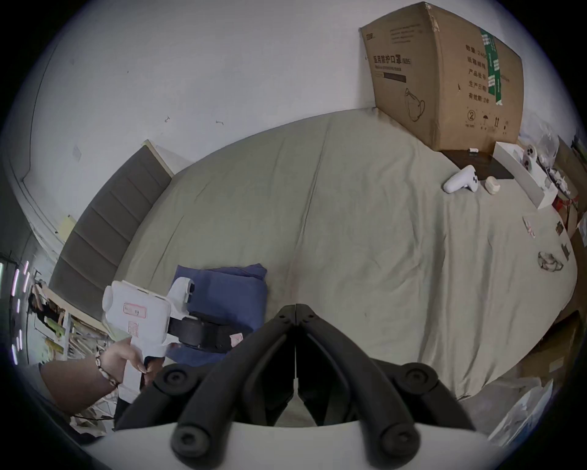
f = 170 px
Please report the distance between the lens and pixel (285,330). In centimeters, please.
8.0 cm

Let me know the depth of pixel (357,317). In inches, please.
8.8 in

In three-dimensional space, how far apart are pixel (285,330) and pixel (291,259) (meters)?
0.237 m

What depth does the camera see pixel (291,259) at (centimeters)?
31.7 cm

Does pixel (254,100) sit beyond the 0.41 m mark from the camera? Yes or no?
yes

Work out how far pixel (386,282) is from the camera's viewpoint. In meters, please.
0.237 m

